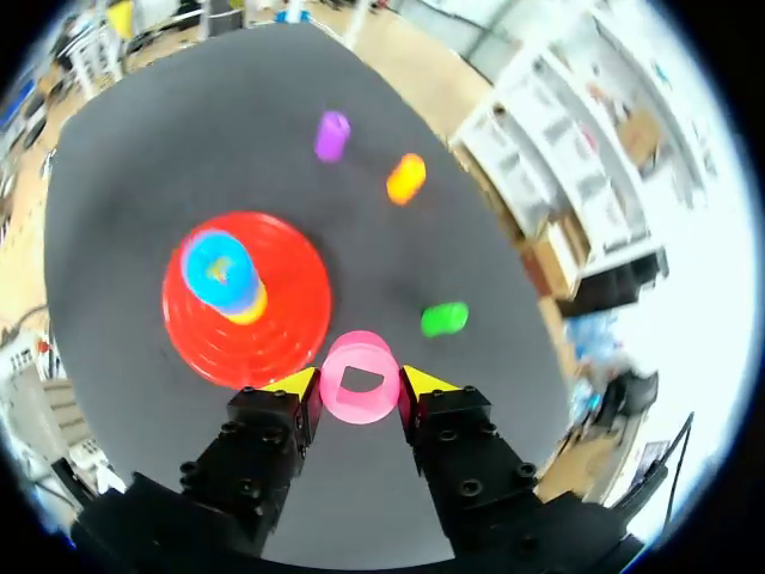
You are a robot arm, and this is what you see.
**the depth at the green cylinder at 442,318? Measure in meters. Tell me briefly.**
The green cylinder at 442,318 lies at roughly 0.255 meters from the camera.

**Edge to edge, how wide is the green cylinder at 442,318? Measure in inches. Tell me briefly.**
The width of the green cylinder at 442,318 is 1.3 inches.

